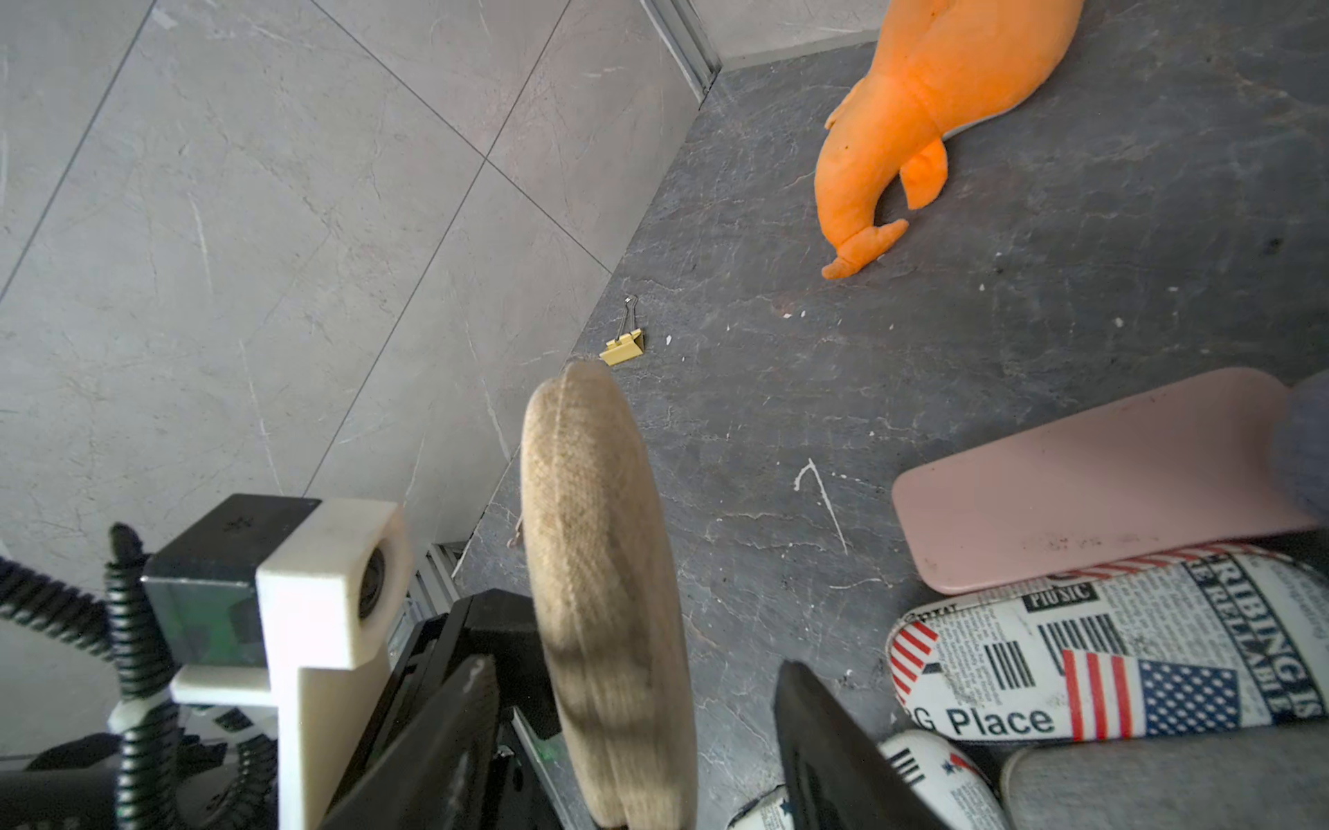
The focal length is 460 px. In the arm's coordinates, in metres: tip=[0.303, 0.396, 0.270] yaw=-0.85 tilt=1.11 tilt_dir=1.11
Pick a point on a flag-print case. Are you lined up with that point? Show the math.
Flag-print case: pixel (1115, 647)
Going straight down, the gripper lands at: (895, 691)
Offset right in the picture ≈ 0.094 m
Offset up in the picture ≈ 0.016 m
Picture right, in the arm's axes = (cos(yaw), sin(yaw)) = (cos(-0.85), sin(-0.85)) = (0.660, -0.751)
Picture up, in the arm's axes = (-sin(yaw), cos(yaw)) = (0.751, 0.660)
Move = offset right · picture right + offset up · picture up = 0.094 · (0.660, -0.751) + 0.016 · (0.751, 0.660) = (0.074, -0.060) m
Goal = tip + move = (0.303, 0.396) + (0.074, -0.060) = (0.377, 0.336) m
Length of the move = √(0.074² + (-0.060)²) = 0.095 m
Lined up (within 0.02 m)? 0.095 ≥ 0.02, so no
